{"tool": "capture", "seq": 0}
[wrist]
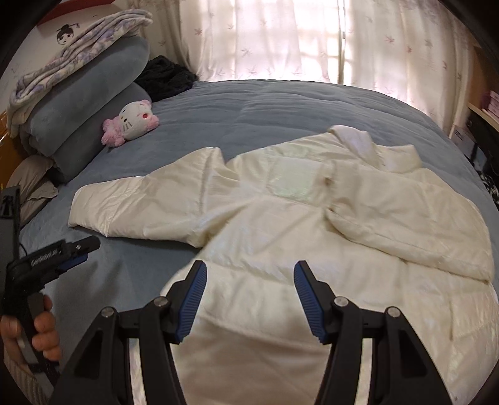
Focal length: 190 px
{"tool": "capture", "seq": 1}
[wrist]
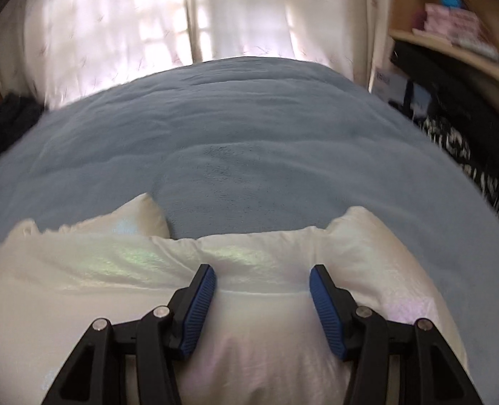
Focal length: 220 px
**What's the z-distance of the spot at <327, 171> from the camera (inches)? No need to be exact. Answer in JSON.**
{"value_in": 11}

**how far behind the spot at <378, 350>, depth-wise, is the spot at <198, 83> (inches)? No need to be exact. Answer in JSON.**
{"value_in": 21}

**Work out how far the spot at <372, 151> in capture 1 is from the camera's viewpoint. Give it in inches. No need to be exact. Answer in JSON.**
{"value_in": 12}

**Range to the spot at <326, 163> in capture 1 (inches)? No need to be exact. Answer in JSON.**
{"value_in": 11}

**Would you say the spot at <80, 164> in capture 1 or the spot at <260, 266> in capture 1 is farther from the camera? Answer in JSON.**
{"value": "spot at <80, 164> in capture 1"}

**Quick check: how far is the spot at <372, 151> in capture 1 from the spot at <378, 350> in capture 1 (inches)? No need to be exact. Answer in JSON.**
{"value_in": 13}

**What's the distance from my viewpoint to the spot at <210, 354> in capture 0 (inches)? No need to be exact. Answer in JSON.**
{"value_in": 5}

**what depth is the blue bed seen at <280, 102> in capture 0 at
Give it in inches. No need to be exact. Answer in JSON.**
{"value_in": 23}

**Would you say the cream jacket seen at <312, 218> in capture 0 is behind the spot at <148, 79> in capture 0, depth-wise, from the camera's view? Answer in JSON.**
{"value": false}

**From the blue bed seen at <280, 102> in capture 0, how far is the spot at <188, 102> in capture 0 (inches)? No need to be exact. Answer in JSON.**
{"value_in": 16}

